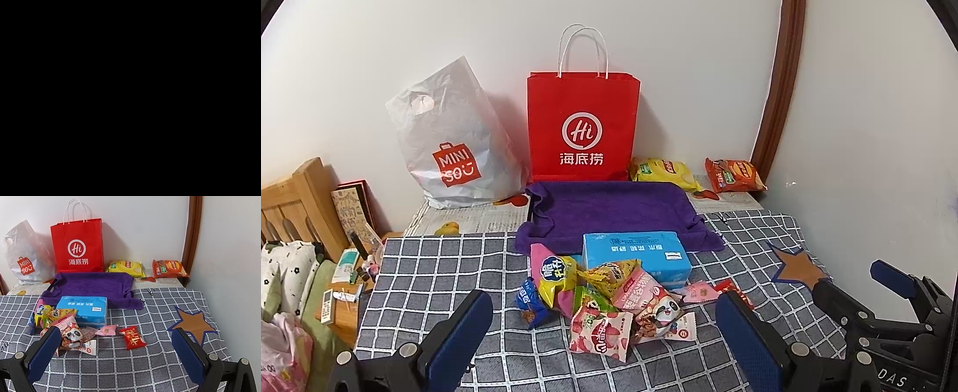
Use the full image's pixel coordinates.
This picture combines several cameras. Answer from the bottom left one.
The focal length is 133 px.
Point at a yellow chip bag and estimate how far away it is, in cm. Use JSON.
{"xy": [126, 268], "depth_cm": 63.4}
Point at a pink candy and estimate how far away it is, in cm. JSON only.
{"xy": [106, 330], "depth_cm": 32.8}
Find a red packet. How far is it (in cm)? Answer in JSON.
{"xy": [133, 337], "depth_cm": 33.7}
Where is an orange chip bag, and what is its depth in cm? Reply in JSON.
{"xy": [169, 269], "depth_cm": 64.1}
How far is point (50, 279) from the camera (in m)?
0.62
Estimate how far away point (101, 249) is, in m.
0.56
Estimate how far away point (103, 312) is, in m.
0.36
